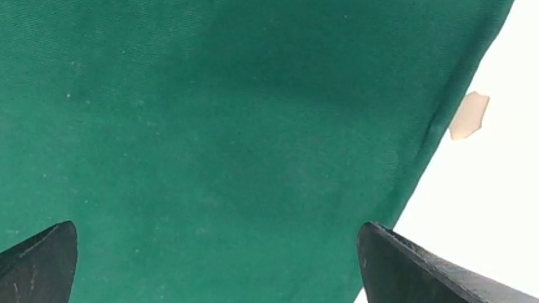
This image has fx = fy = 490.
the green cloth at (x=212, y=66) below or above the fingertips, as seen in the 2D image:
above
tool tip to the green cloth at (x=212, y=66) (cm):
5.8
